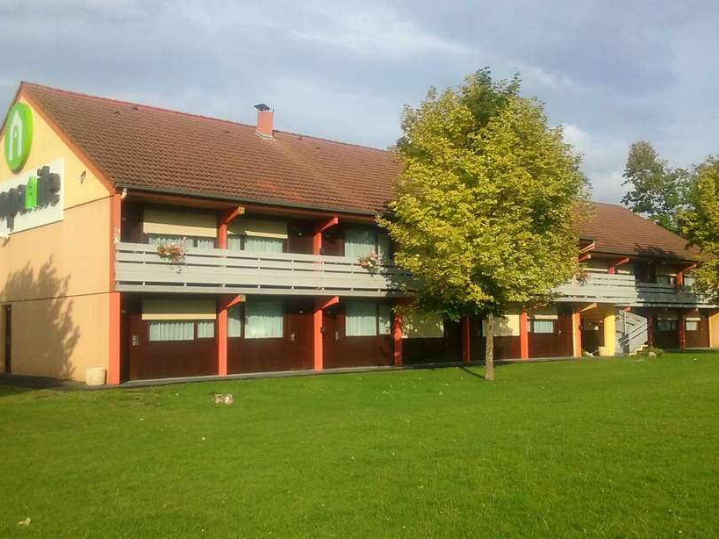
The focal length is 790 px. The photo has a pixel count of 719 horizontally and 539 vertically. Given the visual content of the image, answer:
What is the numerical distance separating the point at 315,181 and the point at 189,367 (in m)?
8.31

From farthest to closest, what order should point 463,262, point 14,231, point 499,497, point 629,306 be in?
point 629,306, point 14,231, point 463,262, point 499,497

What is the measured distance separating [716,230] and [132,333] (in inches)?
893

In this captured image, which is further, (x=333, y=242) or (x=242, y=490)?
(x=333, y=242)

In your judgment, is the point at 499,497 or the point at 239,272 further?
the point at 239,272

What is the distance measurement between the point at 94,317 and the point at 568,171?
1418 cm

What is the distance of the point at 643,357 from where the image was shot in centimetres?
3351

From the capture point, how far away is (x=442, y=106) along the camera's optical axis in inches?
884

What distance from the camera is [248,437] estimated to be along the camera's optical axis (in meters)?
12.6

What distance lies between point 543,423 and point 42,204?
64.7 ft

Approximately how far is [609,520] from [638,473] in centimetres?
200

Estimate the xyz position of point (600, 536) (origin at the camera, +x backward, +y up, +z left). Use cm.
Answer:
(-681, -232, -208)

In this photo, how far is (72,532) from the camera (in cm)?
755

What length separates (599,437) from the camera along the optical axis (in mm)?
11466

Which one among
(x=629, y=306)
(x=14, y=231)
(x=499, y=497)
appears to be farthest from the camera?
(x=629, y=306)

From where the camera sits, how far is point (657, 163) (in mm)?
66363

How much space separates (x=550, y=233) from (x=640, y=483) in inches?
556

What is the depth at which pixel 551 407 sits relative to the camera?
15.3 meters

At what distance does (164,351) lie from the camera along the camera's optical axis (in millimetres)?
23692

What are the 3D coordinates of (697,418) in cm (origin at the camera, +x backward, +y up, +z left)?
(-1314, -250, -567)

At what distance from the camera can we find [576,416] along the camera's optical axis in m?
13.8

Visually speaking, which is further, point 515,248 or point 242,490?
point 515,248

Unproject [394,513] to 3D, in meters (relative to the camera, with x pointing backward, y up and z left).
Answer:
(-7.77, -2.40, -0.35)
